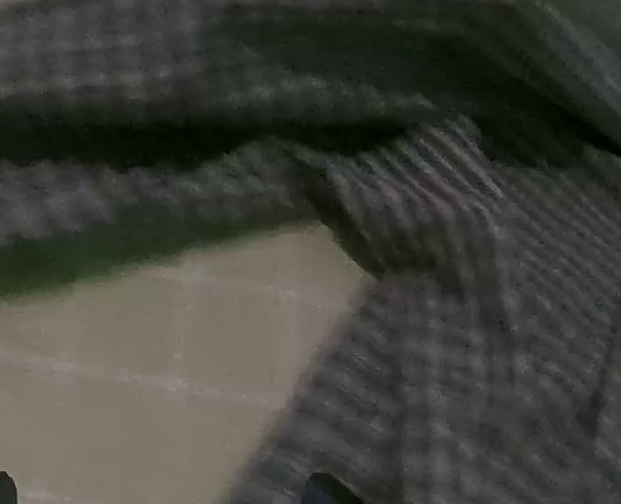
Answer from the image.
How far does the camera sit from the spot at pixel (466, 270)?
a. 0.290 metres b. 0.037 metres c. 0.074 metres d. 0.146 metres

a.

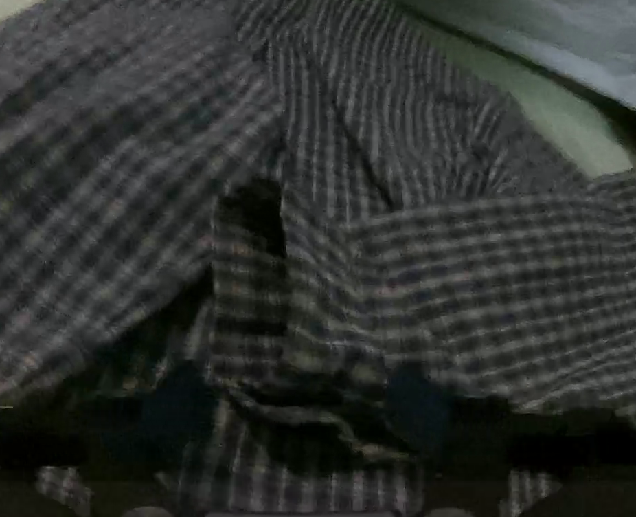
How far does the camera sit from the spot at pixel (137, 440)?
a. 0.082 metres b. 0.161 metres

a.

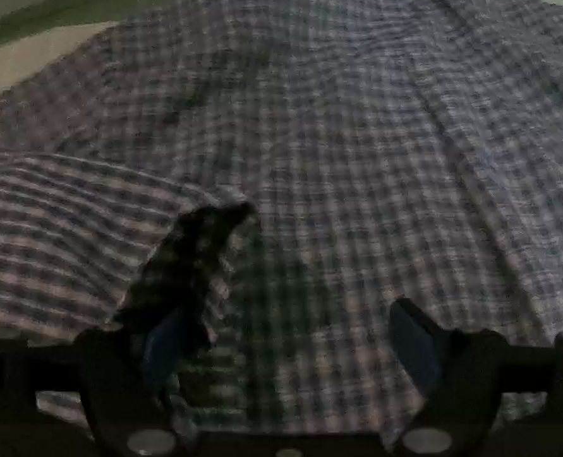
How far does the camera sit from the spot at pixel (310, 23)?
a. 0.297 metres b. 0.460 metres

a.

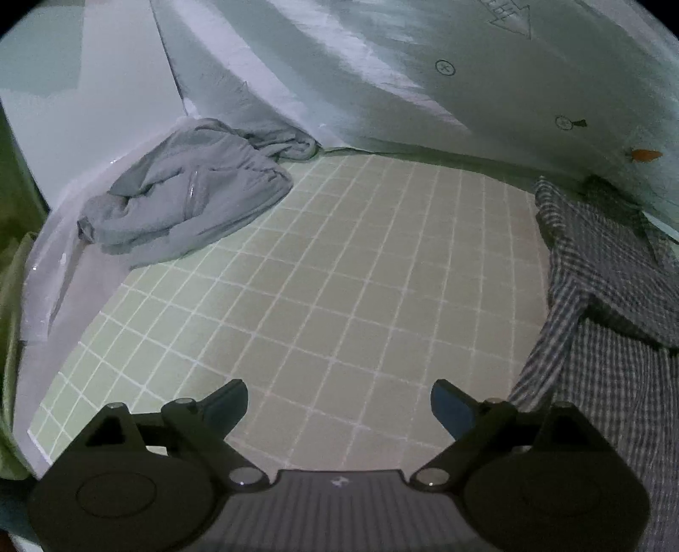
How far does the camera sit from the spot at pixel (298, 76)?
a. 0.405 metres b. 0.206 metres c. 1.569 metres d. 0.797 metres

a.

